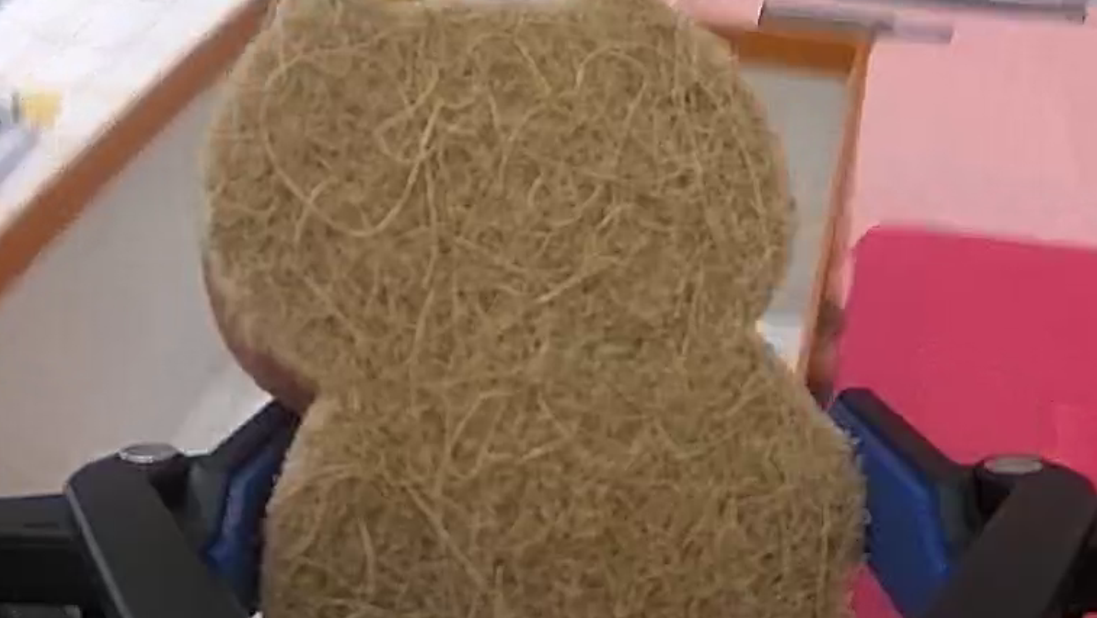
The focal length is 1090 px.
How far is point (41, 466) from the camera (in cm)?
27.7
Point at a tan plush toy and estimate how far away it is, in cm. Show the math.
Location: (500, 235)
Edge pixels: (236, 351), (761, 342)
Size in pixels = sqrt((761 - 236)**2 + (351 - 342)**2) = 525 px
True size ~ 5.4 cm
Depth = focal length * true size / size in pixels = 1090 * 5.4 / 525 = 11.2 cm
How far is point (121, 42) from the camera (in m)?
0.580
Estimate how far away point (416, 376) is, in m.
0.104
